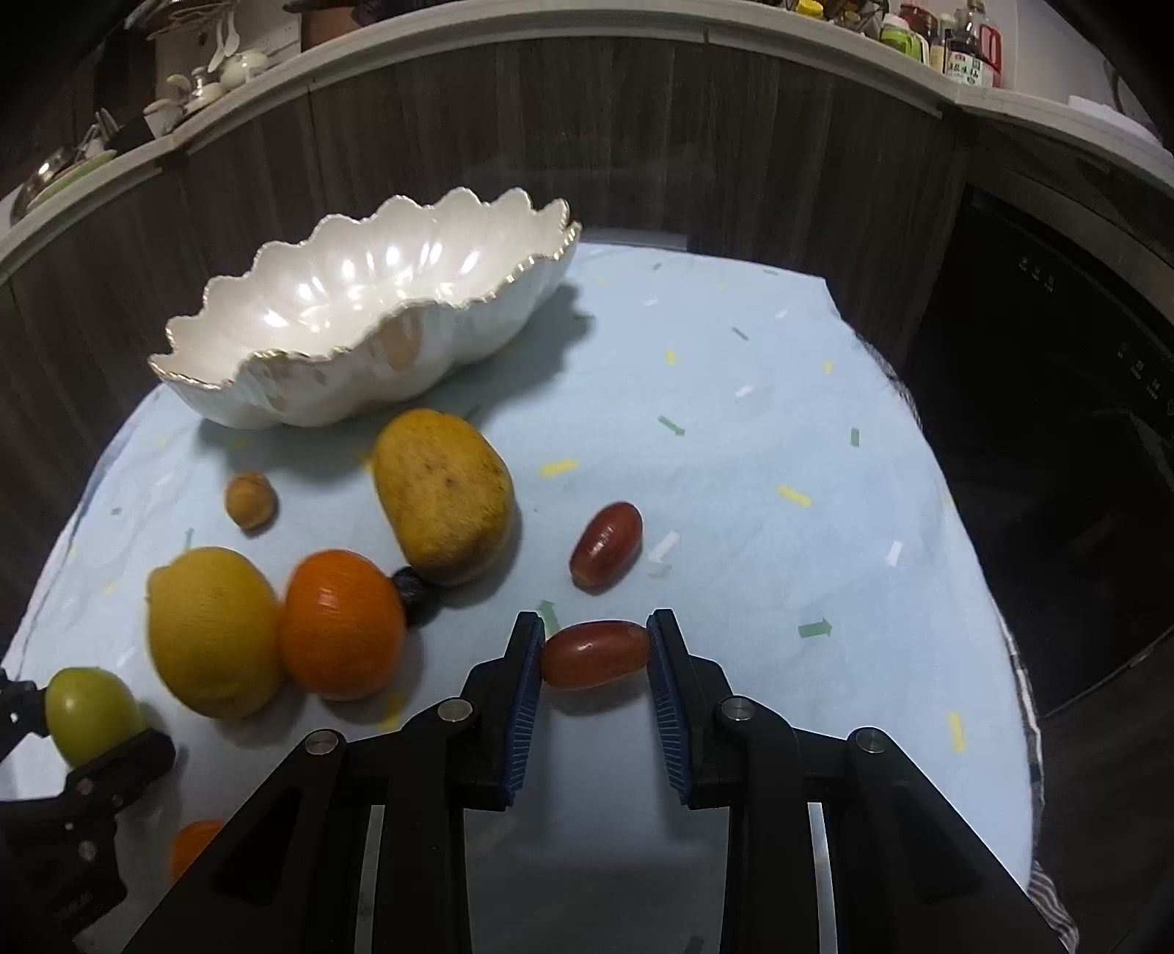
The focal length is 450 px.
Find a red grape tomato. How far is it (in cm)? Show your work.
Pixel: (595, 655)
Edge pixels: (589, 622), (600, 686)
Size in the image = √((600 − 589)² + (686 − 622)²) = 65 px
Actual size ≈ 1.7 cm
Depth = focal length × actual size / size in the image = 450 × 1.7 / 65 = 11.8 cm
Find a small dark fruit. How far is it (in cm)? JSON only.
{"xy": [412, 586], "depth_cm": 14.0}
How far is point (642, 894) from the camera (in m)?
0.088
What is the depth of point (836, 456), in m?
0.189
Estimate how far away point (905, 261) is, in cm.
50.3
